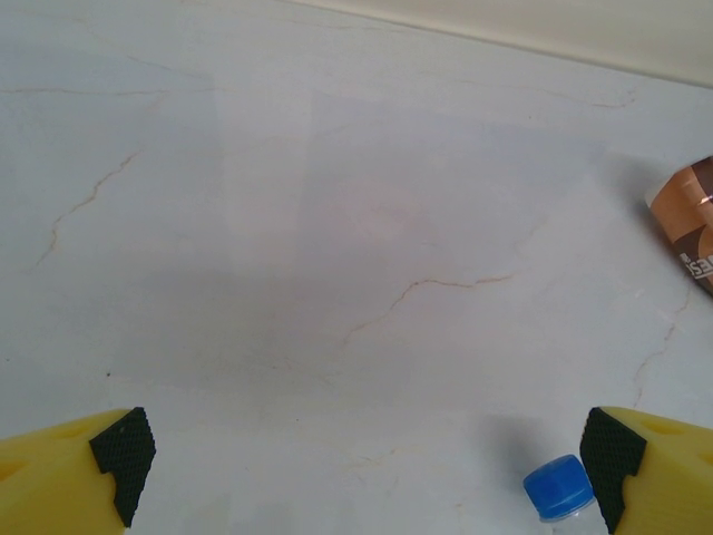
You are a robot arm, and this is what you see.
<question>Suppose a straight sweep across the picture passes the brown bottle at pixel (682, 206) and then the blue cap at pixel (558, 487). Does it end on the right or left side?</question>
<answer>left</answer>
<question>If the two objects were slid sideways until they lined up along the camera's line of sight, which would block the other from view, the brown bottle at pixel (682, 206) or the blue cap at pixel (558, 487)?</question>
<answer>the blue cap</answer>
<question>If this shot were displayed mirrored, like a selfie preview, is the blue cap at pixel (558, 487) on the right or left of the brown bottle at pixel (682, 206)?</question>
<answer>right</answer>
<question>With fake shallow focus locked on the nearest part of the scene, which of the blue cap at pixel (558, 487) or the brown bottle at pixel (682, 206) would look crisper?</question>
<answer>the blue cap</answer>
